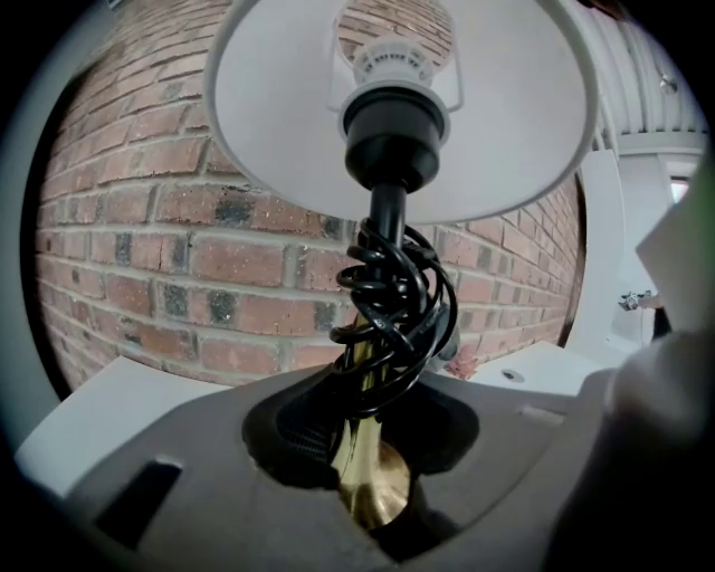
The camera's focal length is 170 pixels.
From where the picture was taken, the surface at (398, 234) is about 6.9 cm away.
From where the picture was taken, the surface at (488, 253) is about 26.5 cm away.
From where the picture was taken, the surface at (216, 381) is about 16.9 cm away.
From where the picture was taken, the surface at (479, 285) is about 27.0 cm away.
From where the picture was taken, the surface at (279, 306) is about 18.0 cm away.
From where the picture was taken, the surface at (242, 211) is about 15.0 cm away.
